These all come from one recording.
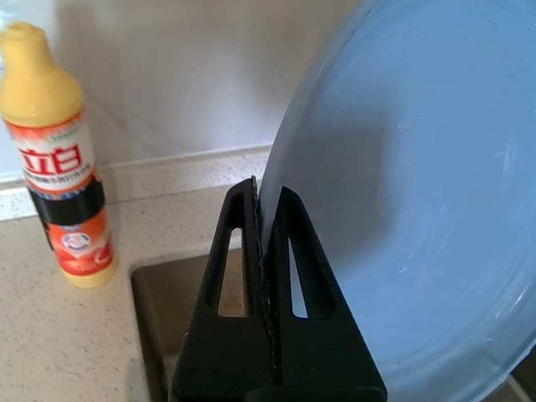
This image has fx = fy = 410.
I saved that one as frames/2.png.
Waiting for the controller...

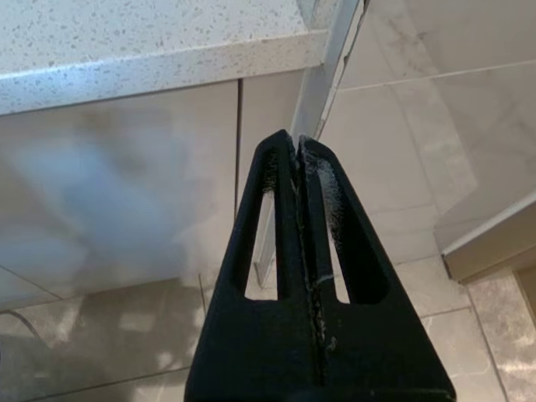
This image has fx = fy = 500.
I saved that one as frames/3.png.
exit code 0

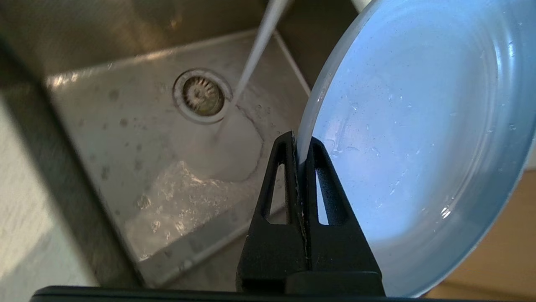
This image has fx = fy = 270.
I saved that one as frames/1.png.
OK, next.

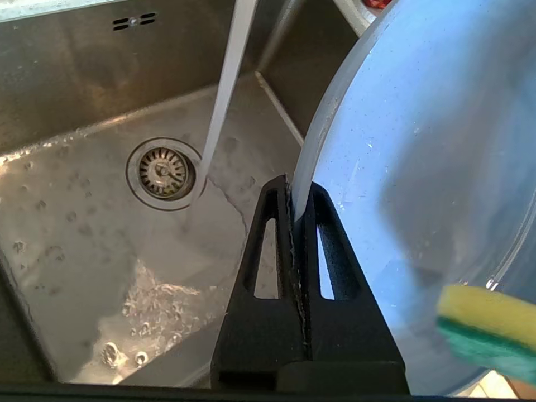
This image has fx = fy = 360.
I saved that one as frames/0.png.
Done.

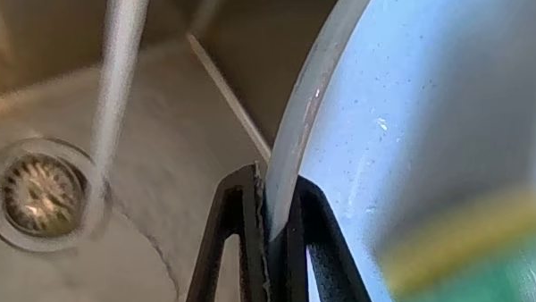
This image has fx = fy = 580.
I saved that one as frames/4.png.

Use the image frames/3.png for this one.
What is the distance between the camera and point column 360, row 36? 11.4 inches
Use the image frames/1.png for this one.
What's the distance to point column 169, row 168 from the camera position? 19.8 inches
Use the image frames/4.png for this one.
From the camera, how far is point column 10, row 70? 21.4 inches
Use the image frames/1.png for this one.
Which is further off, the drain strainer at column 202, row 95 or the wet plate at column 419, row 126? The drain strainer
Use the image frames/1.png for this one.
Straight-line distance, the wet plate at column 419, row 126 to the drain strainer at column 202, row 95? 18.1 inches
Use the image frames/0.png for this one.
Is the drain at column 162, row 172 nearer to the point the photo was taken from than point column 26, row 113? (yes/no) No
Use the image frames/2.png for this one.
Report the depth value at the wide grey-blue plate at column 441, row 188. 7.7 inches
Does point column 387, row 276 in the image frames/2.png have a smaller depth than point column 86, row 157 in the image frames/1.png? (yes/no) Yes
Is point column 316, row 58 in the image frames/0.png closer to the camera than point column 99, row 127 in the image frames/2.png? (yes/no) No
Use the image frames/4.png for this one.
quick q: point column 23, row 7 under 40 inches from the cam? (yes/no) Yes
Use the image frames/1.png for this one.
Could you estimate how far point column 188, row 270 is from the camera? 18.4 inches
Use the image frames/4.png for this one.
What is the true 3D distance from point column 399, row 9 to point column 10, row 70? 18.9 inches
